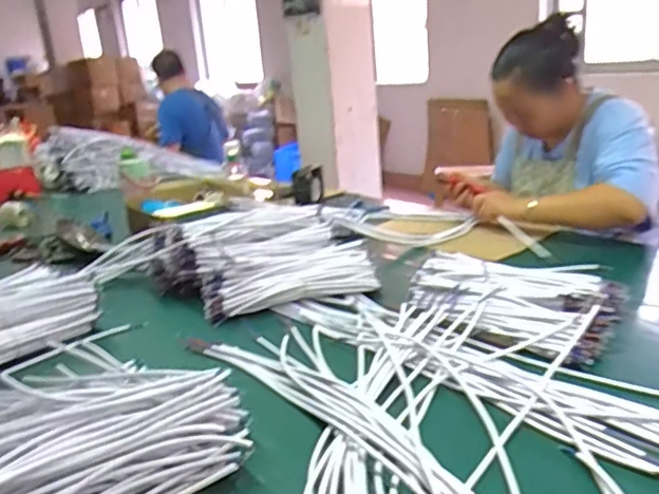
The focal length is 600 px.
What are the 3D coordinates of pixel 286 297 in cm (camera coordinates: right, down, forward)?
(-7.3, 8.6, 103.0)

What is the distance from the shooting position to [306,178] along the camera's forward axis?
169.7 centimetres

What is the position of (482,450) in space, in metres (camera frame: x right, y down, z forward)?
(0.158, 0.210, 0.615)

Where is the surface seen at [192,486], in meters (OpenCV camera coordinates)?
(-0.133, 0.233, 0.586)

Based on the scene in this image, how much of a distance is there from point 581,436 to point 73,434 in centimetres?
51.4

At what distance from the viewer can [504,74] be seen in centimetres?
134.0

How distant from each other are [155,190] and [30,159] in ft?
4.12

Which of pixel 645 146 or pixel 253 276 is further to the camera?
pixel 645 146

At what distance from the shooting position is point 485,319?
855 mm

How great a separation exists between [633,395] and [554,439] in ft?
0.43

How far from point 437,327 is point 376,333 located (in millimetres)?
89

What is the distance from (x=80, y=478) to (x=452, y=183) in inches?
44.89

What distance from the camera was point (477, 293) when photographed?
90.7 cm

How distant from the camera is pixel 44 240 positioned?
1.64 meters

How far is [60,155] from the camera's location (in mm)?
2705

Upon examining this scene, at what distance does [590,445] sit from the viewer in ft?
1.96

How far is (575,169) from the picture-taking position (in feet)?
4.54

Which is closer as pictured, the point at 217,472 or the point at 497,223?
the point at 217,472

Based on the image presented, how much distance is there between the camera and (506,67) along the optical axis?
1335mm

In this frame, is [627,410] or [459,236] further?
[459,236]

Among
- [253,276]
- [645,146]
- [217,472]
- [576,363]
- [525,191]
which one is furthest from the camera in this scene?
[525,191]

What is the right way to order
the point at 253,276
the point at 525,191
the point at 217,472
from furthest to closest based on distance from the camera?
the point at 525,191, the point at 253,276, the point at 217,472

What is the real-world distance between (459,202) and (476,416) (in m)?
0.90
